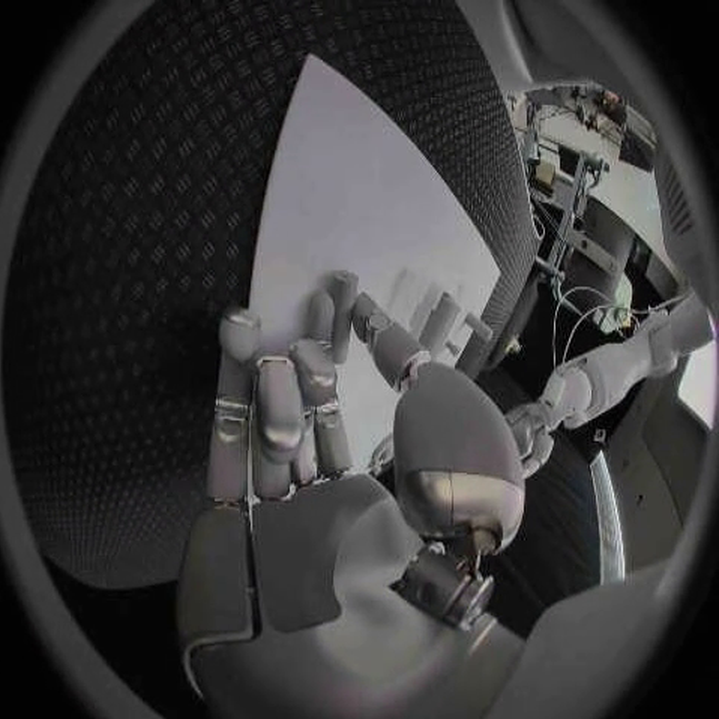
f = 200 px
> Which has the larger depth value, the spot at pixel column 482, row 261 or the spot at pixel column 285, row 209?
The spot at pixel column 482, row 261.
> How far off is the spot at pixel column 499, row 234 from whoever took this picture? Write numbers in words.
Twenty-four centimetres.
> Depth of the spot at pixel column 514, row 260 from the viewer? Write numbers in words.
Thirty-five centimetres.
